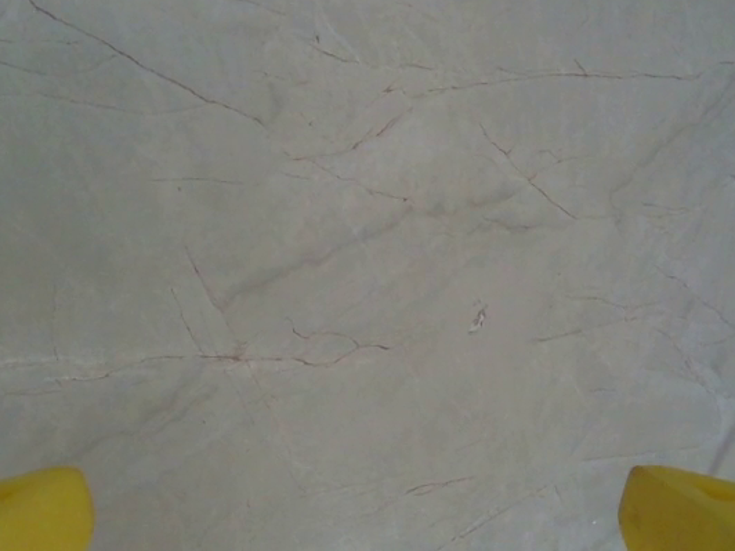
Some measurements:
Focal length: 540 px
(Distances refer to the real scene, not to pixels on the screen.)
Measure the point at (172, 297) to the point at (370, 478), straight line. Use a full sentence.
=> In the real scene, the point at (172, 297) and the point at (370, 478) are separated by 103 mm, point to point.
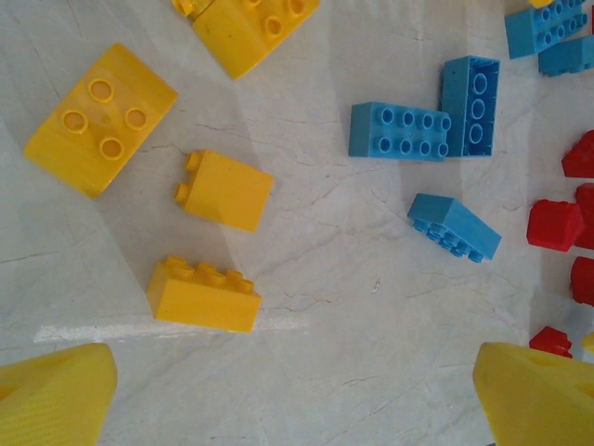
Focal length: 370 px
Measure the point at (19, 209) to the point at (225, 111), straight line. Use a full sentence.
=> In the real scene, the point at (19, 209) and the point at (225, 111) are separated by 103 mm, point to point.
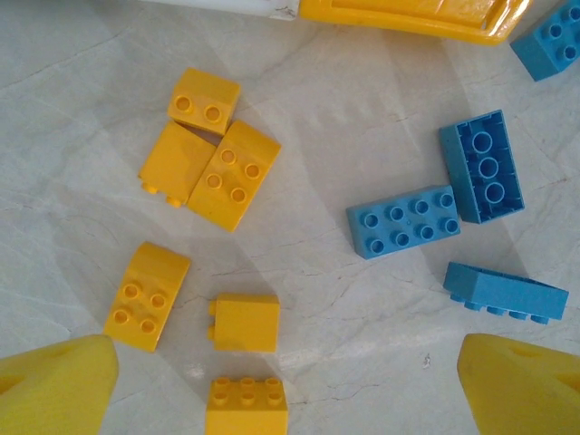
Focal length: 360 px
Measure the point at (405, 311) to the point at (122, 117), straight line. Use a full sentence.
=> In the real scene, the point at (405, 311) and the point at (122, 117) are separated by 220 mm, point to point.
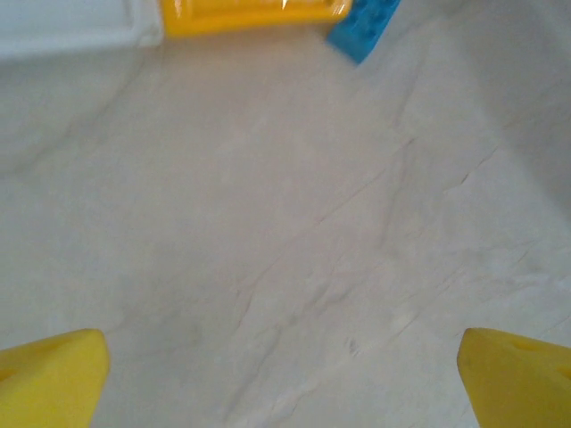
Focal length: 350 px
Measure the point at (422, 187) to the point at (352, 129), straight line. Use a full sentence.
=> In the real scene, the point at (422, 187) and the point at (352, 129) are separated by 70 mm, point to point.
